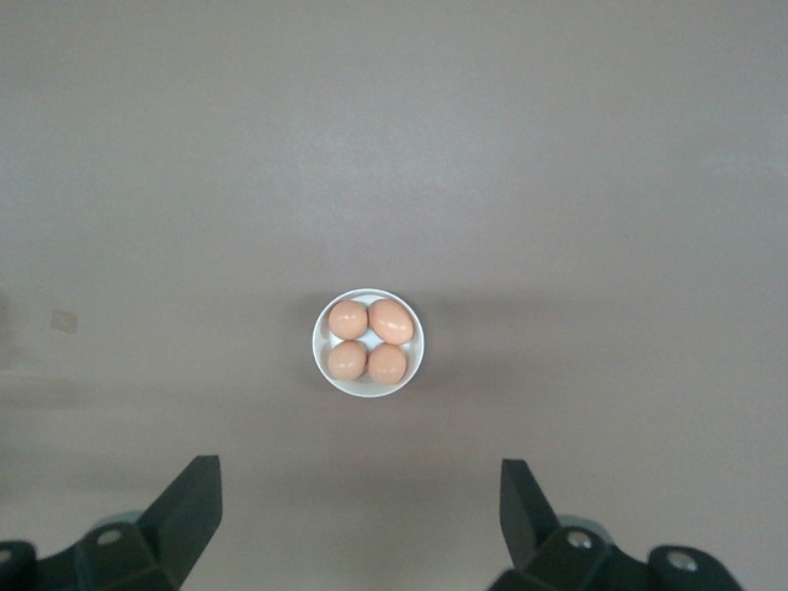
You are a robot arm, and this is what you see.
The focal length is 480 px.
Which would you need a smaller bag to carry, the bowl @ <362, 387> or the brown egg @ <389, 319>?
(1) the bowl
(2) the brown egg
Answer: 2
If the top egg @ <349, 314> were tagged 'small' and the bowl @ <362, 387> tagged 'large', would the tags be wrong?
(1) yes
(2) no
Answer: 2
